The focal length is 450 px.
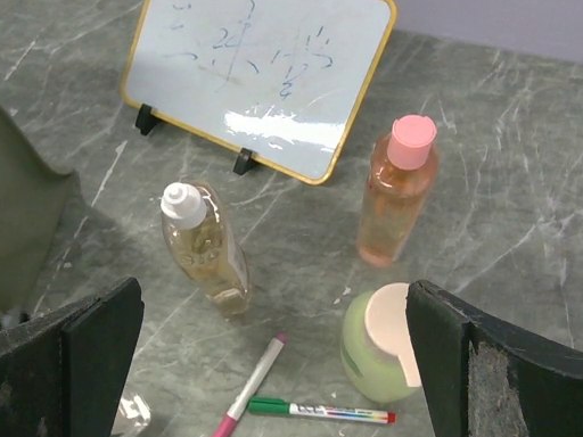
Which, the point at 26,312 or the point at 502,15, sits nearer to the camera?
the point at 26,312

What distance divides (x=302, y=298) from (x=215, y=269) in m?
0.148

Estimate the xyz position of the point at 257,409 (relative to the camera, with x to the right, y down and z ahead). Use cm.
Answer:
(-3.2, 18.4, 42.5)

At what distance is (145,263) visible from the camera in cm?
50.9

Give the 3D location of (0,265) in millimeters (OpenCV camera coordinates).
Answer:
(-299, 48, 454)

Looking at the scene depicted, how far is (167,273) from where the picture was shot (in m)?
0.502

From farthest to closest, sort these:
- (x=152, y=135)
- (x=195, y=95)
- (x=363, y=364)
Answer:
(x=152, y=135)
(x=195, y=95)
(x=363, y=364)

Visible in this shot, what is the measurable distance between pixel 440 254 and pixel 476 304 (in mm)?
64

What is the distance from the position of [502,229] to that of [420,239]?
9.3cm

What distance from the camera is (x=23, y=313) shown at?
0.492m

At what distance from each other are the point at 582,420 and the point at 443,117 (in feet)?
1.799

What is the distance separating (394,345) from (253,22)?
40.2 cm

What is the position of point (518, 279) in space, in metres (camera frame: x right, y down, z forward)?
(0.242, 0.065, 0.473)

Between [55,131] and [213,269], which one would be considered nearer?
[213,269]

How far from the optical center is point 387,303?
0.289 metres

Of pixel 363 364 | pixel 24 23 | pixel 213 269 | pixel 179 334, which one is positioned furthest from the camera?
pixel 24 23

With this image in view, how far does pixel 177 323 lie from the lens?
0.476 meters

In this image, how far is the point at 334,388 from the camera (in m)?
0.437

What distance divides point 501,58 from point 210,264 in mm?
494

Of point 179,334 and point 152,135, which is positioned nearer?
point 179,334

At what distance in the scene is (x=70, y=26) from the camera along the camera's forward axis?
68.5cm

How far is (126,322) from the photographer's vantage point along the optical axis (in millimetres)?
130

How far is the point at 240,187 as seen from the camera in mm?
544
